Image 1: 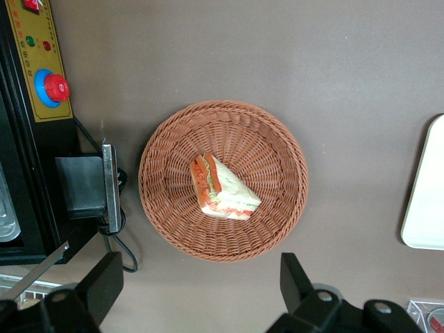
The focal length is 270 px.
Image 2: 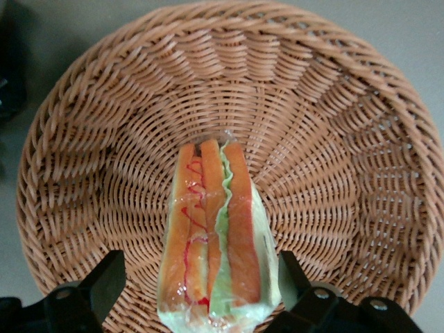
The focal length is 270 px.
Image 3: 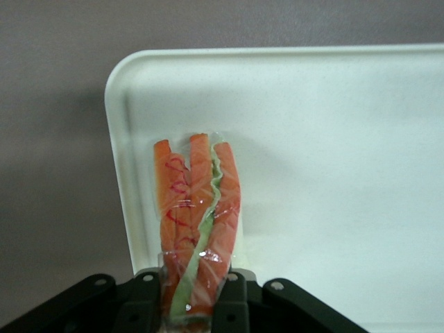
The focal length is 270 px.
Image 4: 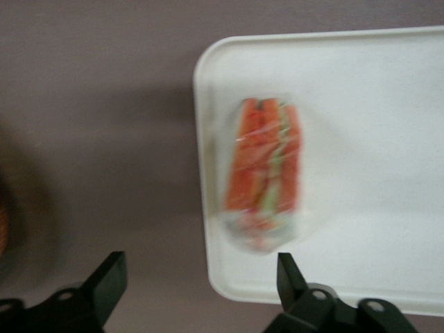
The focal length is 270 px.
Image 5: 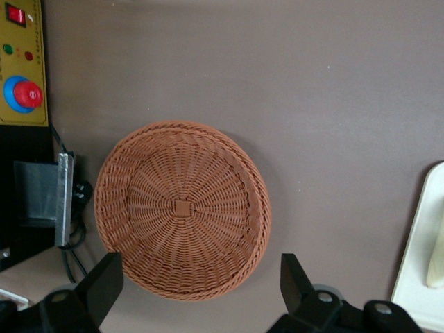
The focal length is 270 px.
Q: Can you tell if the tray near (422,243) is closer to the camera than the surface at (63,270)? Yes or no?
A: Yes.
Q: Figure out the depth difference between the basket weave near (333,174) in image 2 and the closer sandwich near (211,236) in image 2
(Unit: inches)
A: 3.4 inches.
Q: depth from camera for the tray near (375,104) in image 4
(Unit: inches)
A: 8.5 inches.
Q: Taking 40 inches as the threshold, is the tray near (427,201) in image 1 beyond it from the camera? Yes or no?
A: No.
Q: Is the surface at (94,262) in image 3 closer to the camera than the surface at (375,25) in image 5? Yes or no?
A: Yes.
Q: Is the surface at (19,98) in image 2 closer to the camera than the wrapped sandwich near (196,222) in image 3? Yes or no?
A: No.
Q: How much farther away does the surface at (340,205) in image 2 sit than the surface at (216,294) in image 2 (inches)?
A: 4.4 inches.
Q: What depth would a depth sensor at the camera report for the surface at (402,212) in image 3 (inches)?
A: 8.7 inches.
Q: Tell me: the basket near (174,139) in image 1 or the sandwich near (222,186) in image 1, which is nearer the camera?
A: The sandwich.
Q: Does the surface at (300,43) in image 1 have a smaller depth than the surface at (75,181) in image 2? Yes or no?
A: No.
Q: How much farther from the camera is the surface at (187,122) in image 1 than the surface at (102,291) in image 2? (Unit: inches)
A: 13.1 inches.
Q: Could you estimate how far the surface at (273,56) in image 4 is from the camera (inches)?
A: 8.4 inches.
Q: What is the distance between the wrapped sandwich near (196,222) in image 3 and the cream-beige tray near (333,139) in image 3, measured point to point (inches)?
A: 5.0 inches.
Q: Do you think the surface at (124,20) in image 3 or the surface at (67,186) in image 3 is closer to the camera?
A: The surface at (124,20) in image 3.
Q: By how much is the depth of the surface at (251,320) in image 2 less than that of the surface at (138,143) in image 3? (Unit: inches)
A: 3.6 inches.
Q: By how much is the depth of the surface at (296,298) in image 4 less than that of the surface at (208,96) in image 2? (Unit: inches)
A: 3.6 inches.
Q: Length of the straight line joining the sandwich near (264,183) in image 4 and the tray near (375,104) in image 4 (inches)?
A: 4.3 inches.
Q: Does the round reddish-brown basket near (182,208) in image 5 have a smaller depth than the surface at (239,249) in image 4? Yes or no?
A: No.
